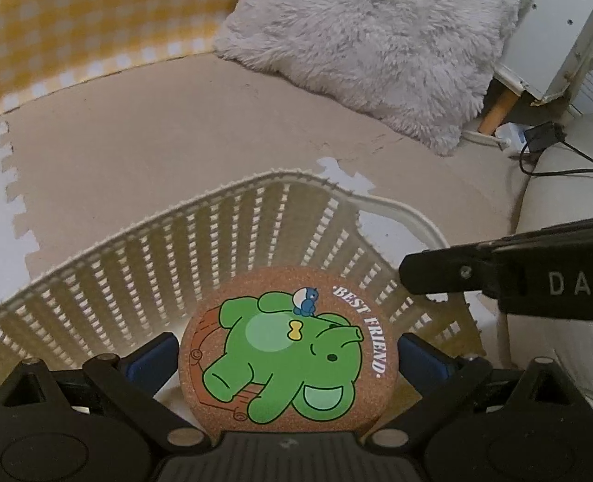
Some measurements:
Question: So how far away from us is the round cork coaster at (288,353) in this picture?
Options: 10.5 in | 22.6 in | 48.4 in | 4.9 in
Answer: 4.9 in

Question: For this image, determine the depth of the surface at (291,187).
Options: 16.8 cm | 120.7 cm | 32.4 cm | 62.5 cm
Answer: 16.8 cm

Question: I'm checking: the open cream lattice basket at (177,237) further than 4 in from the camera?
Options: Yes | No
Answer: Yes

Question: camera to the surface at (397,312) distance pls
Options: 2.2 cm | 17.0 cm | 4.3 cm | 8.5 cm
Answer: 17.0 cm

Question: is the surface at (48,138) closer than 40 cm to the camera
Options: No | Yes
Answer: Yes

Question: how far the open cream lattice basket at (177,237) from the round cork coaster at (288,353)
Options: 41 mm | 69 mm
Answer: 69 mm

